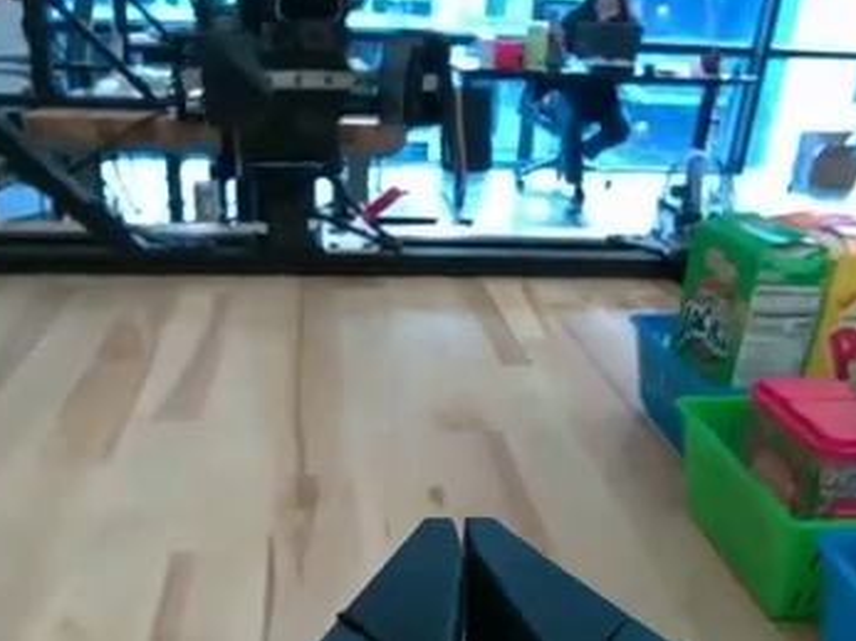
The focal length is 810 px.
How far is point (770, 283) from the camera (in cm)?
39.8
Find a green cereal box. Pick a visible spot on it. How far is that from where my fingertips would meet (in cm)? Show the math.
Where the fingertips would meet: at (477, 560), depth ≈ 10.9 cm
Green cereal box: at (758, 263), depth ≈ 39.8 cm
Forward = object depth - fingertip depth = 39.8 - 10.9 = 28.9 cm
Right of the fingertips ≈ 16.8 cm
Down from the fingertips ≈ -9.8 cm
Straight-line distance = sqrt(forward^2 + right^2 + down^2) = sqrt(28.9^2 + 16.8^2 + (-9.8)^2) = 34.8 cm
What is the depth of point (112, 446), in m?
0.446
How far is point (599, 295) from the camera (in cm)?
71.7
